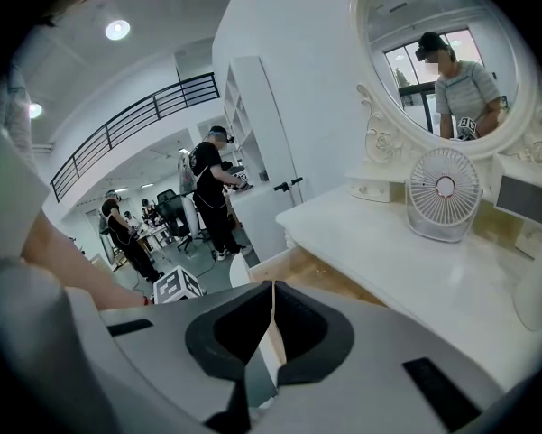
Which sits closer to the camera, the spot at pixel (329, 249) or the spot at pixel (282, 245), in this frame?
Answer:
the spot at pixel (329, 249)
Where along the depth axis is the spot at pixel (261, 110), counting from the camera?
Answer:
89.3 centimeters
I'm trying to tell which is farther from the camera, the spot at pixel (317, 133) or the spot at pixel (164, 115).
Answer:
the spot at pixel (164, 115)
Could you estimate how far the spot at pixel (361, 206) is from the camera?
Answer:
41.0 centimeters
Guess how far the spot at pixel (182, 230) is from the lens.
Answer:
214.4 centimeters
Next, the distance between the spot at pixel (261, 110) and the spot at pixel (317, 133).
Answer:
54.1 centimeters
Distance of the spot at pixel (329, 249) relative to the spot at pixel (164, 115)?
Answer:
417.3 centimeters
